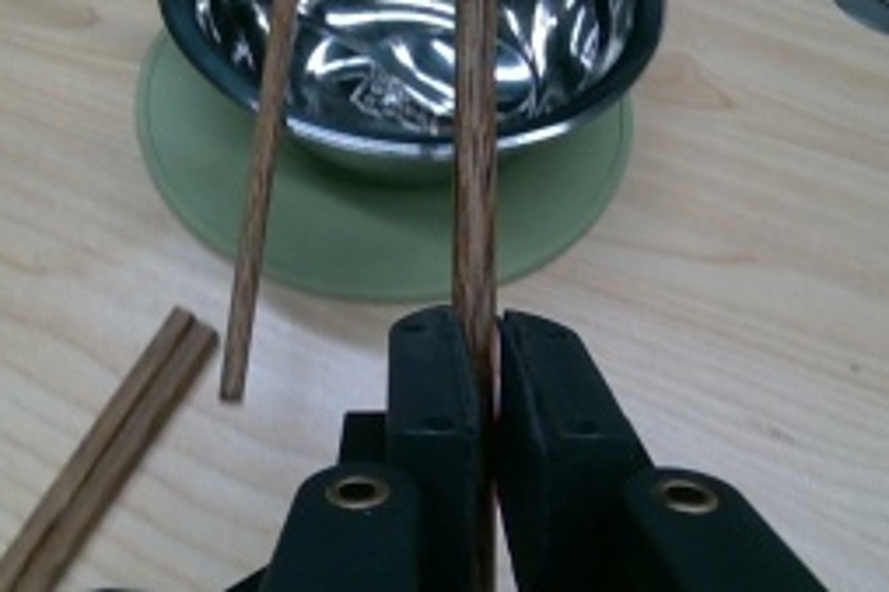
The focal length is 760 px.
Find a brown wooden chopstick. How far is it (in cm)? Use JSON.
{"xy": [190, 338], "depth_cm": 20.1}
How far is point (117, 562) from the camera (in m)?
0.18
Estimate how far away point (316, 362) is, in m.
0.21
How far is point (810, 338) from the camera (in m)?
0.22
